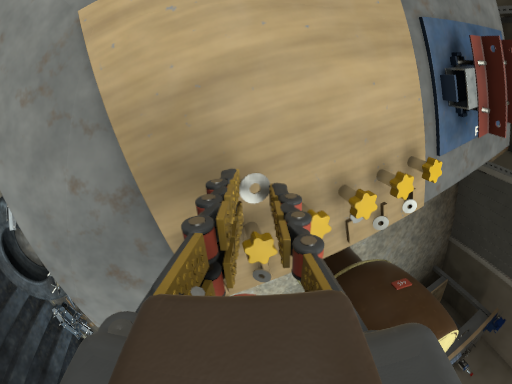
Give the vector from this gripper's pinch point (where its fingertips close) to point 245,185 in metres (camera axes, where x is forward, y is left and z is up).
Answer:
(0.008, 0.007, 0.015)

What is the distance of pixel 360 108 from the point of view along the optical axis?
9.71 inches

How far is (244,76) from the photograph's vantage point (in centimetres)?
21.0

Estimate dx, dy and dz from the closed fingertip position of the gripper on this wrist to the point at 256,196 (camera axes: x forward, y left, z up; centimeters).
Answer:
(1.4, -0.1, 0.6)

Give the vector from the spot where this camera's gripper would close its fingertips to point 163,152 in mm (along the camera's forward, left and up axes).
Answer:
(50, 89, 48)

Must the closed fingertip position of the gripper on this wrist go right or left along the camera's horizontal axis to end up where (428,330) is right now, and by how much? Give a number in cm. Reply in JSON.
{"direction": "right", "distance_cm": 4.1}

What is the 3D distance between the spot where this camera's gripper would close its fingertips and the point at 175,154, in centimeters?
10.5

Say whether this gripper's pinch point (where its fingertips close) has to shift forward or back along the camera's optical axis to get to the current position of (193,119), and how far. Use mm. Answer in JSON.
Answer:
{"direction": "forward", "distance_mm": 46}

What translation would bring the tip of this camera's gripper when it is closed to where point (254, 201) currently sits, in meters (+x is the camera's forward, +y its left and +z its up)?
(0.015, 0.001, 0.003)

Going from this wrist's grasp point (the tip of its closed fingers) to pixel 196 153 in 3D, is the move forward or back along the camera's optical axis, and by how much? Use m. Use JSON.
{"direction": "forward", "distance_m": 0.058}

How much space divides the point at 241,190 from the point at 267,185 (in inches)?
0.79

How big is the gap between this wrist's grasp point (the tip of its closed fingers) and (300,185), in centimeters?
10.9

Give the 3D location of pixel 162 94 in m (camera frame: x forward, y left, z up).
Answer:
(0.199, 0.086, 0.090)

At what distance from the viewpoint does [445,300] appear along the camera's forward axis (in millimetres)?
2041

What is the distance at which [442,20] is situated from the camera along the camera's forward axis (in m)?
0.225

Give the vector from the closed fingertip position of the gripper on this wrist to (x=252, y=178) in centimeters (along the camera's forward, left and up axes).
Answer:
(0.7, 0.2, 2.0)

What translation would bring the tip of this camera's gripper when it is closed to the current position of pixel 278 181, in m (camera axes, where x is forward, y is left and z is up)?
(0.088, -0.024, 0.021)

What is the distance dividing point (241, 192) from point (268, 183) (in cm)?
2.1

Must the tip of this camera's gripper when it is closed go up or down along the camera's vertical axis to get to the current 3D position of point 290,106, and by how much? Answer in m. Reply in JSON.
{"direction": "up", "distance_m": 0.095}

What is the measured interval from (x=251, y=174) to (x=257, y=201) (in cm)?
2.2
